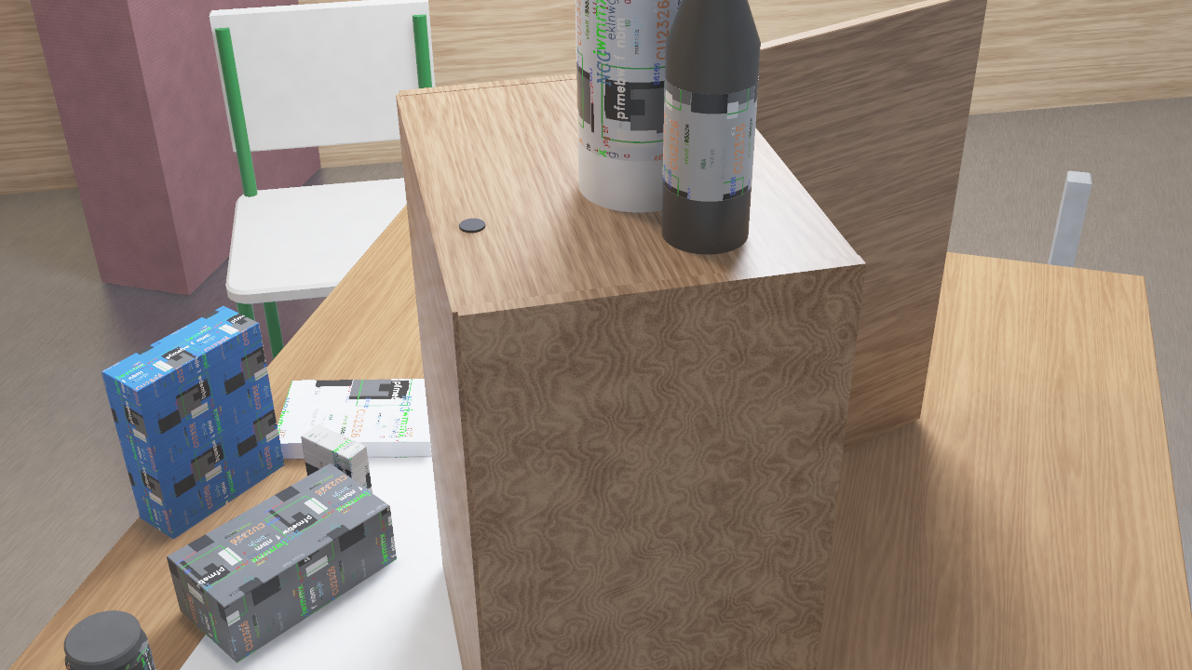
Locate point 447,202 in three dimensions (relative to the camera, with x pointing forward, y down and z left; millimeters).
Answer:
(941, -96, 107)

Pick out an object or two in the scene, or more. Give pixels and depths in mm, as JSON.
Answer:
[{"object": "box", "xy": [282, 560], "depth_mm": 1304}, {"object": "book", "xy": [359, 415], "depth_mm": 1594}]

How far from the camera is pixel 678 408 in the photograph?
2.927 feet

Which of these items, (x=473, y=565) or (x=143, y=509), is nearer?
(x=473, y=565)

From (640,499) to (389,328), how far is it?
0.938 m

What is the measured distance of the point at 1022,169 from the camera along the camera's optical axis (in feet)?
12.494

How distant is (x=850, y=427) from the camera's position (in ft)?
5.060

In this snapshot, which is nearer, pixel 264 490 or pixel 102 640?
pixel 102 640

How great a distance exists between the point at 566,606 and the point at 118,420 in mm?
656

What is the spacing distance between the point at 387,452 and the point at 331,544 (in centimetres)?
24.4

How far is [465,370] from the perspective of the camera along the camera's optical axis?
0.835 m

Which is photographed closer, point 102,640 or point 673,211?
point 673,211

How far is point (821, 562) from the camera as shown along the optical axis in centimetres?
100.7

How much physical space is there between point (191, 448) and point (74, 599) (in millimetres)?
196

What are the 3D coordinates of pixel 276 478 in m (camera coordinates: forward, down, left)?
(1.534, 0.170, 0.377)

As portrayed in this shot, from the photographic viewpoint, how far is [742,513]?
0.960 meters

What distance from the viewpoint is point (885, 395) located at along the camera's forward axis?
1550 mm

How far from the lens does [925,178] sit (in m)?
1.401
